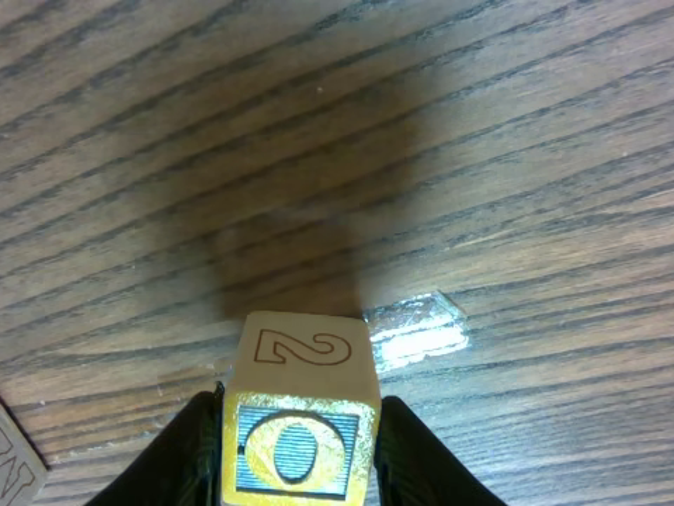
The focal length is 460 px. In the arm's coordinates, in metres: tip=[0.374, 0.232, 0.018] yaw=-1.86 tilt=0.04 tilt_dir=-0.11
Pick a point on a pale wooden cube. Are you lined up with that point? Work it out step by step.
Pale wooden cube: pixel (304, 388)
Spot straight below the gripper: (309, 418)
Error right in the picture ~ -0.002 m
Error up in the picture ~ 0.010 m
Picture right, in the arm's axes = (cos(yaw), sin(yaw)) = (cos(-1.86), sin(-1.86)) = (-0.285, -0.958)
Picture up, in the arm's axes = (-sin(yaw), cos(yaw)) = (0.958, -0.285)
Move = error right * picture right + error up * picture up = -0.002 * (-0.285, -0.958) + 0.010 * (0.958, -0.285) = (0.010, -0.001) m
New position = tip + move = (0.374, 0.232) + (0.010, -0.001) = (0.384, 0.231) m
Distance to move = sqrt(0.010**2 + (-0.001)**2) = 0.010 m
Lined up (within 0.02 m)? 0.010 < 0.02, so yes
